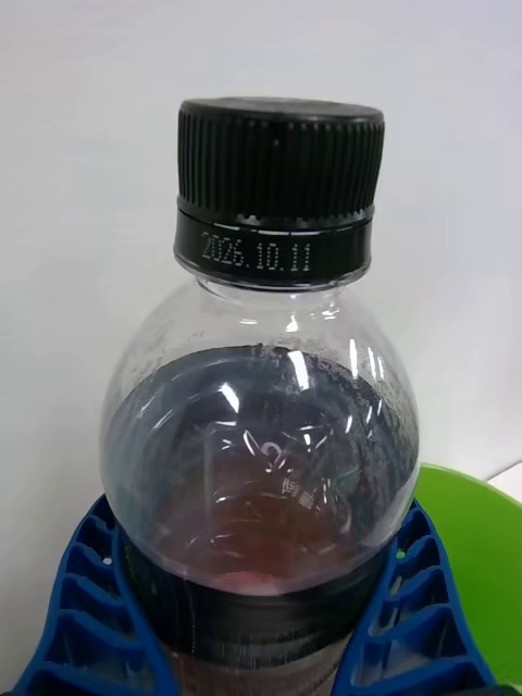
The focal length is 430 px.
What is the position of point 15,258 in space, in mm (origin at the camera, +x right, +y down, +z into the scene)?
(-110, -42, 192)

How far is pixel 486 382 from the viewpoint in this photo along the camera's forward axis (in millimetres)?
509

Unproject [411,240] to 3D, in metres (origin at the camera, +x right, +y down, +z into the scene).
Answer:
(0.117, -0.084, 0.327)

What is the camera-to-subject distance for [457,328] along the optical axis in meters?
0.418

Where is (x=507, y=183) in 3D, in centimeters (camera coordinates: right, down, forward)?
(20.9, -14.1, 35.7)

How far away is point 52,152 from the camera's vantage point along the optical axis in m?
0.183

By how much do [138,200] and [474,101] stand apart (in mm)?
250

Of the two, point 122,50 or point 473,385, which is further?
point 473,385

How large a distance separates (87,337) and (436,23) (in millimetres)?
277

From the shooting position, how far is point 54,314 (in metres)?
0.212

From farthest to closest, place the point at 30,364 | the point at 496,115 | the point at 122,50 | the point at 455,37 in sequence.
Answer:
1. the point at 496,115
2. the point at 455,37
3. the point at 30,364
4. the point at 122,50

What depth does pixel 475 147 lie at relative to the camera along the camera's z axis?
0.318m

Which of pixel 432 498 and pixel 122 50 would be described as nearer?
pixel 122 50

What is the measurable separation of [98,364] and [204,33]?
0.562ft

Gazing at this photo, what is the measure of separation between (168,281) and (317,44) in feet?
0.485

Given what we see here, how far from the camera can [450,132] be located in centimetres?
29.8

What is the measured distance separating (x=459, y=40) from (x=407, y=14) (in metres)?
0.050

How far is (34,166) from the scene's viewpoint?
7.14 inches

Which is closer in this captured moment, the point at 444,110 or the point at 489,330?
the point at 444,110

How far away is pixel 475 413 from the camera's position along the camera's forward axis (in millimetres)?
532

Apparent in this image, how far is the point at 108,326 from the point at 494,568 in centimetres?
32.4

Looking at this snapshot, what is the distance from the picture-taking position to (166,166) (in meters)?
0.210

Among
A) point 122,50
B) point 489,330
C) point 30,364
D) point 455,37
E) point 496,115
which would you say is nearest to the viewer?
point 122,50
